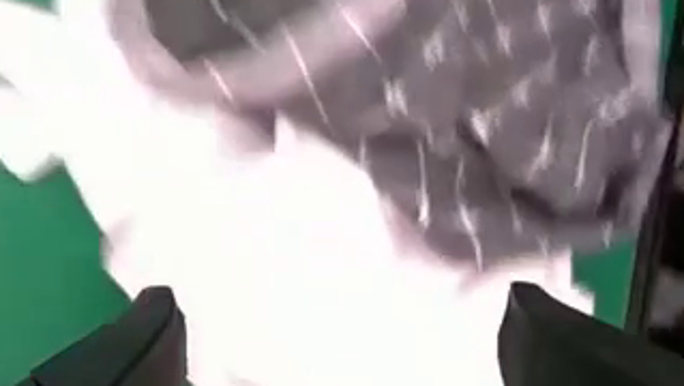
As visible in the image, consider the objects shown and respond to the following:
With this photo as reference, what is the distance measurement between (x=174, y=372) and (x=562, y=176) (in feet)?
0.881

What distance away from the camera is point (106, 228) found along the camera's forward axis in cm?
26.4

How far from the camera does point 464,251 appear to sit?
30.1 centimetres

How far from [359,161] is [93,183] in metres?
0.106

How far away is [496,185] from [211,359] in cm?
14.6

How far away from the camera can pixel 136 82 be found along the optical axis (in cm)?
26.8

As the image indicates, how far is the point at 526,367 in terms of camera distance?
0.097 m

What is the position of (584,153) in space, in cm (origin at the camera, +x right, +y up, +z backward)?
(11.3, 1.9, -33.8)

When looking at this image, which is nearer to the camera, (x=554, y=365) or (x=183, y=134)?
(x=554, y=365)

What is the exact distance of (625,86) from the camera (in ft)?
1.229

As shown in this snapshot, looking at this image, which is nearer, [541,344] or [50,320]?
[541,344]

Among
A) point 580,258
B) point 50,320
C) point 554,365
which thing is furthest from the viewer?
point 580,258

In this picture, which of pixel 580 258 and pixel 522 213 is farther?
pixel 580 258

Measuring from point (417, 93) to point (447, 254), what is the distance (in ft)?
0.226

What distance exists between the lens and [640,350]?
0.274 feet

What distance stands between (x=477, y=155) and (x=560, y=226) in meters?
0.051

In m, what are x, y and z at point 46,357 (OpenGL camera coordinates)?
(-0.114, -0.063, -0.256)

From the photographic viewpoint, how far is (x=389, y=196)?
0.291 m

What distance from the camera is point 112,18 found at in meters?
0.264

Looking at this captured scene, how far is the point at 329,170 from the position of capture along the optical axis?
0.930 ft

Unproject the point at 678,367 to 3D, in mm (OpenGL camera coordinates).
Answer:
(37, -19, -79)

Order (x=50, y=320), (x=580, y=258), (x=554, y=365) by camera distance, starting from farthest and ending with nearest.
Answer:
(x=580, y=258)
(x=50, y=320)
(x=554, y=365)
